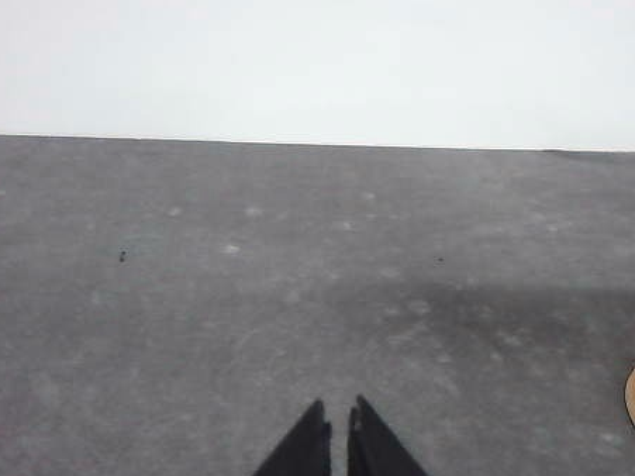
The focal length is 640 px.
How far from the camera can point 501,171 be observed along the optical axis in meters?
0.70

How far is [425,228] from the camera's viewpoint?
1.792 ft

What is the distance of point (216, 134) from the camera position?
724 mm

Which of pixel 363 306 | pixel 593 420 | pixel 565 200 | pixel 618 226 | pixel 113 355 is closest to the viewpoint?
pixel 593 420

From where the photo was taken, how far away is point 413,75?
2.348ft

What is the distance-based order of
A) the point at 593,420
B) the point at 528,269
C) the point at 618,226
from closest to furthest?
the point at 593,420 → the point at 528,269 → the point at 618,226

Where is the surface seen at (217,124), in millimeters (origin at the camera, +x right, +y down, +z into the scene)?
(-110, -125, 719)

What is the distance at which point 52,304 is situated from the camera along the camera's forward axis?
406 mm

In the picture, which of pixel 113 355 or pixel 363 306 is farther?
pixel 363 306

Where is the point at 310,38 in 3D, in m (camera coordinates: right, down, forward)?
(-0.007, -0.210, 0.689)

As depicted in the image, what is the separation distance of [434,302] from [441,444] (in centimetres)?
13.9

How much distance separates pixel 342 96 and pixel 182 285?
0.36 metres

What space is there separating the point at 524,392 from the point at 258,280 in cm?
19.3

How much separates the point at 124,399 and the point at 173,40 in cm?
45.3

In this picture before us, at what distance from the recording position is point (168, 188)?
0.60m

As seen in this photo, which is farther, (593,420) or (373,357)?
(373,357)

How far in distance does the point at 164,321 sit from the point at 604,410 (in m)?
0.26

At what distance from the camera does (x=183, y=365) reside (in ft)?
1.17

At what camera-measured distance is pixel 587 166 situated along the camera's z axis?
0.73 metres

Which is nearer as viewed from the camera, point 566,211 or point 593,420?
point 593,420

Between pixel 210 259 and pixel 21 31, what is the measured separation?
0.36 m

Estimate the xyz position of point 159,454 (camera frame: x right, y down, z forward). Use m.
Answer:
(-0.073, 0.100, 0.295)

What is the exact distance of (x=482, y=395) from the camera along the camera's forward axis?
345 millimetres
